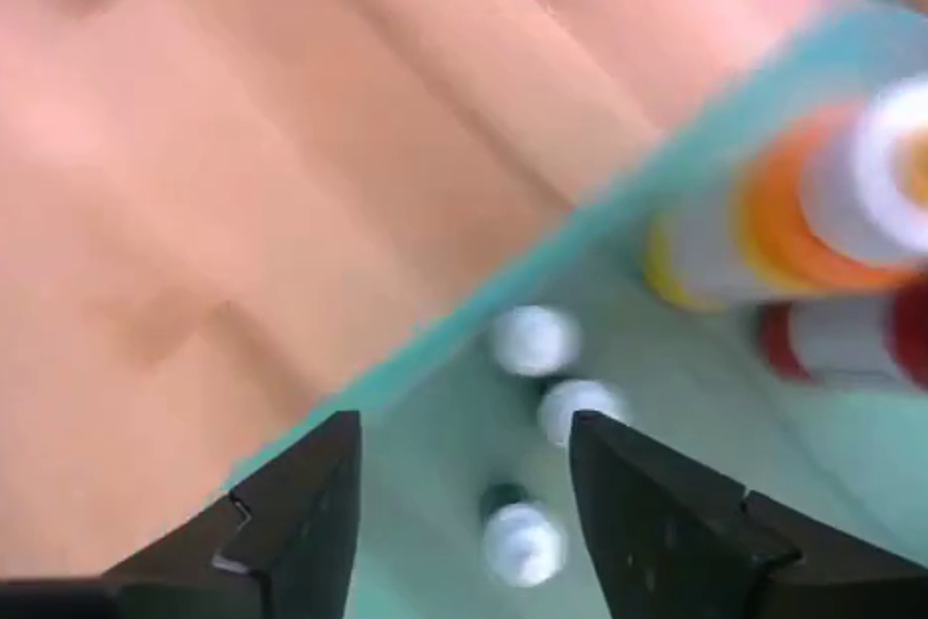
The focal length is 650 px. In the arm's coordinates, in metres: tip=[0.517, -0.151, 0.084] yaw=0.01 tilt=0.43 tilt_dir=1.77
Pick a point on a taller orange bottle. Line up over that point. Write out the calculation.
Taller orange bottle: at (837, 189)
Going straight down, the gripper lands at: (480, 417)
Gap right in the picture ≈ 0.059 m
Gap up in the picture ≈ 0.044 m
Picture right, in the arm's axes = (cos(yaw), sin(yaw)) = (cos(0.01), sin(0.01)) = (1.000, 0.010)
Picture up, in the arm's axes = (-sin(yaw), cos(yaw)) = (-0.010, 1.000)
Move = gap right · picture right + gap up · picture up = 0.059 · (1.000, 0.010) + 0.044 · (-0.010, 1.000) = (0.059, 0.045) m
Goal = tip + move = (0.517, -0.151) + (0.059, 0.045) = (0.576, -0.106) m
Length of the move = √(0.059² + 0.045²) = 0.074 m
Lined up before the move (within 0.02 m)? 0.074 ≥ 0.02, so no
